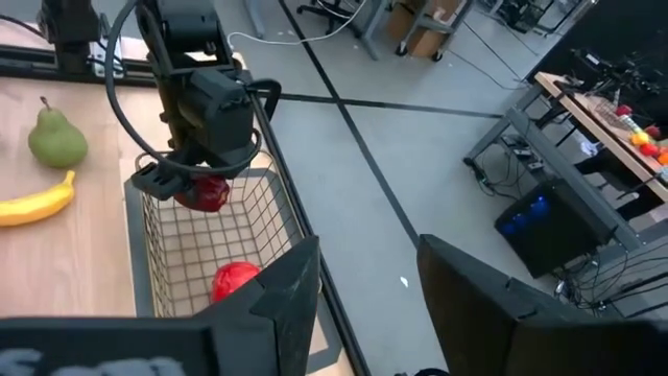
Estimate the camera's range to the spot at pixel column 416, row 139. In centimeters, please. 273.6 cm
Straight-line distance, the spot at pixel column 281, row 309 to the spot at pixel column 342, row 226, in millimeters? 1830 mm
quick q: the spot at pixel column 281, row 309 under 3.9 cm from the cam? No
